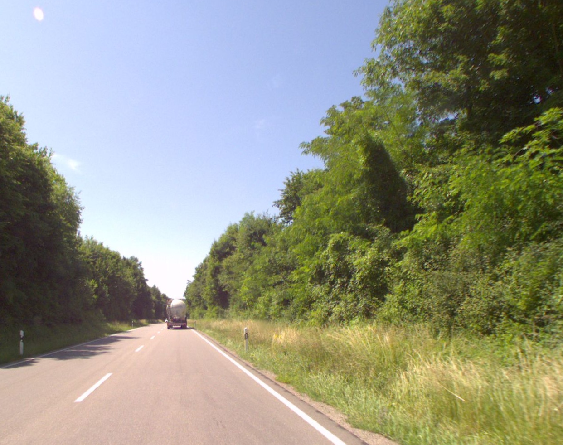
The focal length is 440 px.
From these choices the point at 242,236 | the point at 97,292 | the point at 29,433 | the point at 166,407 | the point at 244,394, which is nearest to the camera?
the point at 29,433

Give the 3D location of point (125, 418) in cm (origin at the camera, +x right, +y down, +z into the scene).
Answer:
(-226, 282, 582)

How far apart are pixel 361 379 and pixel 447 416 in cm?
283

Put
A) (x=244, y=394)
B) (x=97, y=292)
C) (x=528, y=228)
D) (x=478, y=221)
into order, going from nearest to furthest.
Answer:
(x=244, y=394) → (x=528, y=228) → (x=478, y=221) → (x=97, y=292)

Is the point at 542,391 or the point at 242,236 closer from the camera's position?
the point at 542,391

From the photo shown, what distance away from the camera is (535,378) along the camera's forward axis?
5.41m

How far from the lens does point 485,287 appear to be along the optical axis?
1199 centimetres

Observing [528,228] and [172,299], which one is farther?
[172,299]

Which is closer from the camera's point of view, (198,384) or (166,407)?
(166,407)

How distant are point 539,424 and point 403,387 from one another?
1999mm

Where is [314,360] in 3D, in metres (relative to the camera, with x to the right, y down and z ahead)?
(0.84, 3.60, 11.76)

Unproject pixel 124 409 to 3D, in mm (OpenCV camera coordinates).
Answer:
(-2515, 2963, 6436)

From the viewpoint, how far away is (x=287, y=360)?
13.0 meters

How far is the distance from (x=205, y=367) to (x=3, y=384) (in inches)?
224

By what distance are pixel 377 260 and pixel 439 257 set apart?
11.6 ft

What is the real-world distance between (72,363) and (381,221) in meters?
13.8

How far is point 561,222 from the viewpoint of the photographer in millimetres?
11555

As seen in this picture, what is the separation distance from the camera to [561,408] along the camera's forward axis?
14.3 feet

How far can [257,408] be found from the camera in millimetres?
6784

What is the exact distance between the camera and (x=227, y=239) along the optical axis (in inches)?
2439

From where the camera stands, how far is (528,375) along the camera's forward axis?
5.71 m

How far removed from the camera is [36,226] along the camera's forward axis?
83.4 feet

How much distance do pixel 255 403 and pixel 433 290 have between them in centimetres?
795
